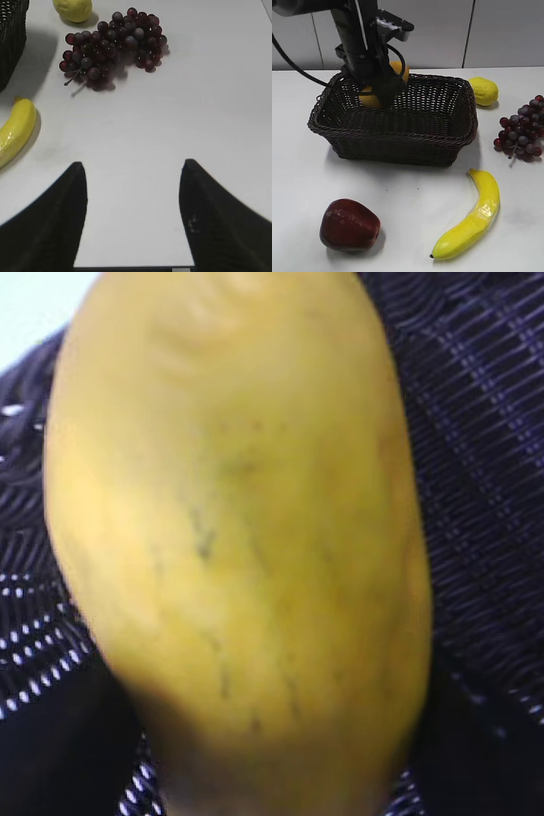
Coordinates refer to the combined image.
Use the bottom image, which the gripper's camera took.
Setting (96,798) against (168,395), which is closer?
(168,395)

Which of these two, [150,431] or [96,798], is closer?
[150,431]

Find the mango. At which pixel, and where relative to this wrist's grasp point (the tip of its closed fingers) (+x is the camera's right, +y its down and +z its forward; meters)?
(237, 557), offset (-0.005, -0.027, -0.049)

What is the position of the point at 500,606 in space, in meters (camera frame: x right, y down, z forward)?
(0.084, 0.023, 0.207)

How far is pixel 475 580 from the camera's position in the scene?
0.678ft

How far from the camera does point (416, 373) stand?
0.192m

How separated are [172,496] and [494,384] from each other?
157mm

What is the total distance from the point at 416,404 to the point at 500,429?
30 mm

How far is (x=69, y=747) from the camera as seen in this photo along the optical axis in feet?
0.267

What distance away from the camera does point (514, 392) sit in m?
0.190

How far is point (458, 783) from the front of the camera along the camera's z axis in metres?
0.092

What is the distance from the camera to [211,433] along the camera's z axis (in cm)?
7.0

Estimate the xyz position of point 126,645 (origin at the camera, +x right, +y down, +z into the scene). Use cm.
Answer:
(-2.1, 1.5, 8.0)

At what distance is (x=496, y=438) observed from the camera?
196 millimetres

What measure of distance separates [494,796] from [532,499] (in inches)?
5.63

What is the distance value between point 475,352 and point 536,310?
0.022 m

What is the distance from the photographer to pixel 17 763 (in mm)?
72

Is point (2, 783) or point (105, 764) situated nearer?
point (2, 783)
